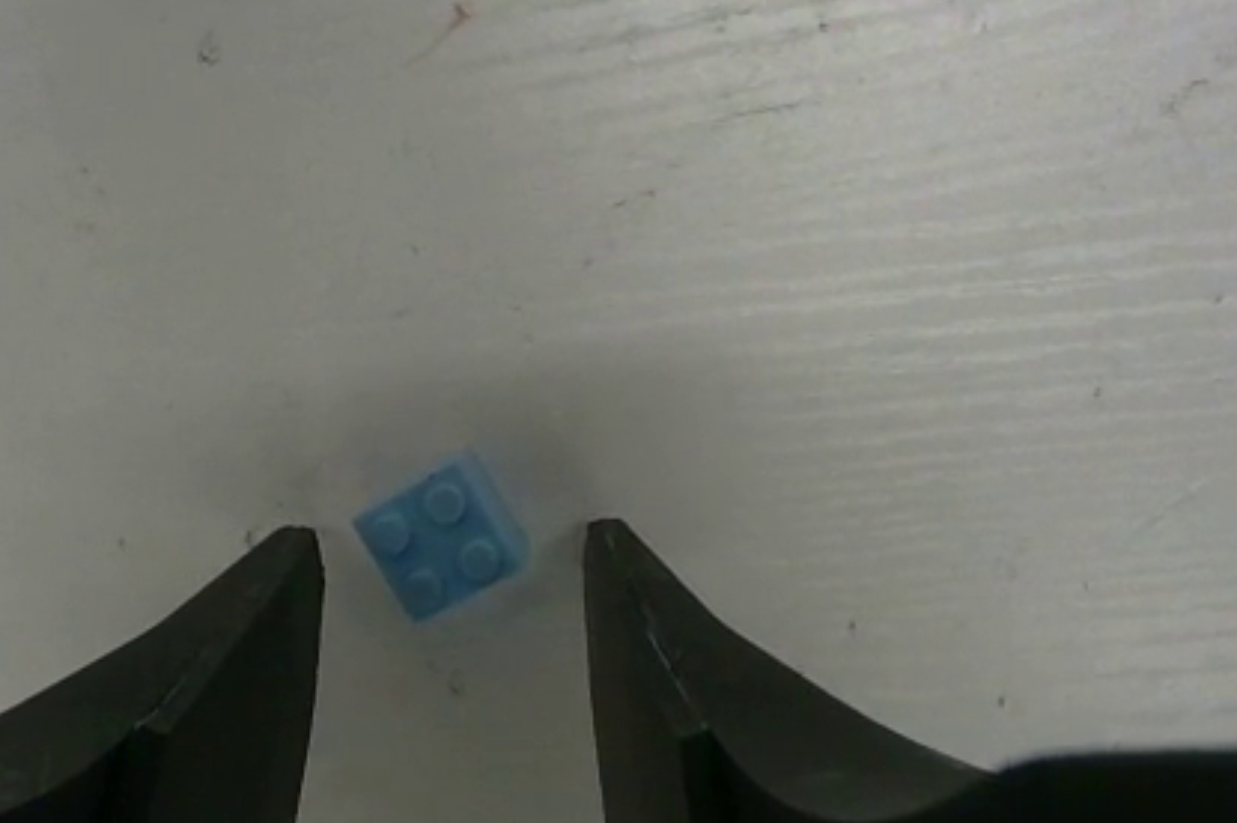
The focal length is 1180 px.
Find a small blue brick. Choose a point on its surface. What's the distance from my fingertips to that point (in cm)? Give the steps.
Where the fingertips would meet: pixel (450, 549), depth ≈ 14.9 cm
Small blue brick: pixel (442, 538), depth ≈ 14.6 cm
Ahead = object depth - fingertip depth = 14.6 - 14.9 = -0.3 cm
Right of the fingertips ≈ -0.1 cm
Down from the fingertips ≈ -0.2 cm
Distance = √(ahead² + right² + down²) = √((-0.3)² + (-0.1)² + (-0.2)²) = 0.4 cm
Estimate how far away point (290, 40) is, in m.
0.15
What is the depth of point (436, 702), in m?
0.16
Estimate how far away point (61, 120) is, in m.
0.15
